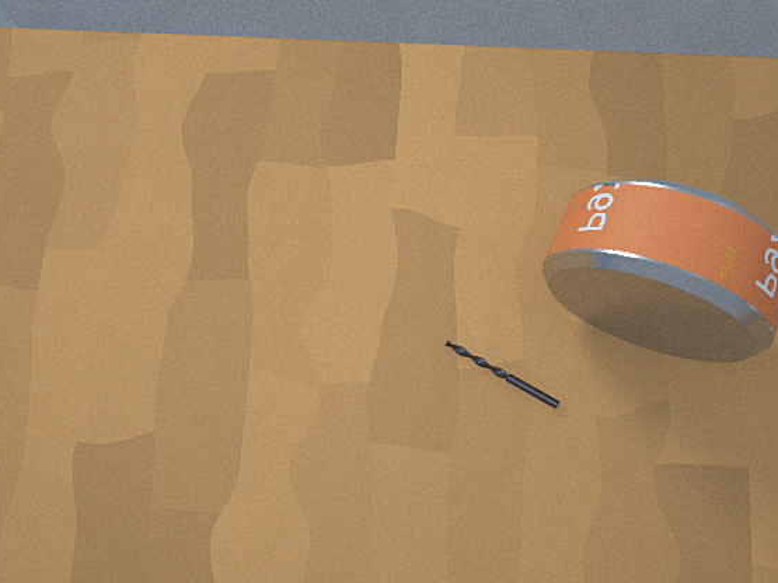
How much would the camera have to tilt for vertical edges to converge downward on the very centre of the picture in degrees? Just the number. 16
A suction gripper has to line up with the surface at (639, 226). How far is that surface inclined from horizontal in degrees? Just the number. 27
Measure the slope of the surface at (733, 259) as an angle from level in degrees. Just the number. 15
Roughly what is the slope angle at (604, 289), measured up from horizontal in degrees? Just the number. 90
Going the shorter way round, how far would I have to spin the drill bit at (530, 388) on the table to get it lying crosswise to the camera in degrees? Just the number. 30
